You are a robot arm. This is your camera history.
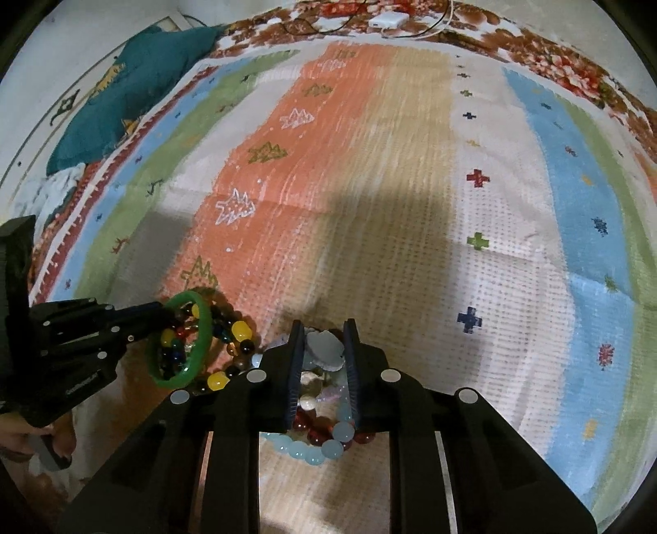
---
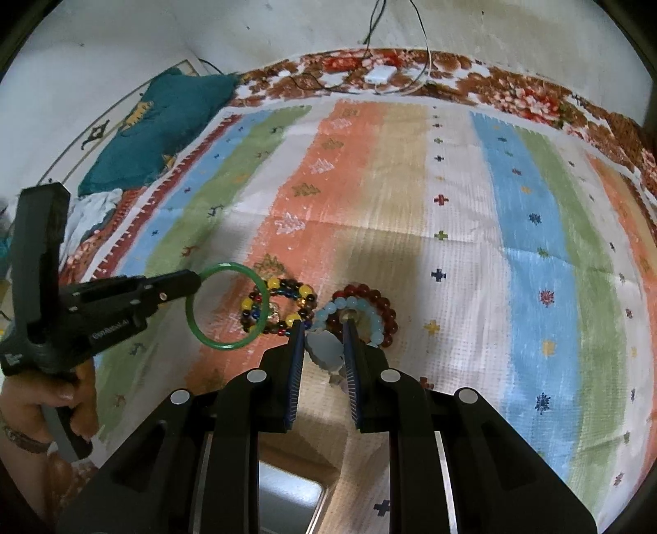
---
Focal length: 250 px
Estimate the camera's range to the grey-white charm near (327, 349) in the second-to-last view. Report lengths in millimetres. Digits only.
124
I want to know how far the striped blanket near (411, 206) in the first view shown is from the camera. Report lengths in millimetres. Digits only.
171
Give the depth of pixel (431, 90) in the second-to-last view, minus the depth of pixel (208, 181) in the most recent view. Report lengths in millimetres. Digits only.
-200
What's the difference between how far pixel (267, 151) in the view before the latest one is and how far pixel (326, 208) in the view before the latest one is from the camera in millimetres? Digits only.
41
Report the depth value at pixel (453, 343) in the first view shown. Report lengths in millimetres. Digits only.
129
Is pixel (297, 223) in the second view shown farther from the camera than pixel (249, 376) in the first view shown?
Yes
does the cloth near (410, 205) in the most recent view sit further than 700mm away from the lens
No
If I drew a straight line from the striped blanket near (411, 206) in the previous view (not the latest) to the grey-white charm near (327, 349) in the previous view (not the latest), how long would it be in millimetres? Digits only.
116
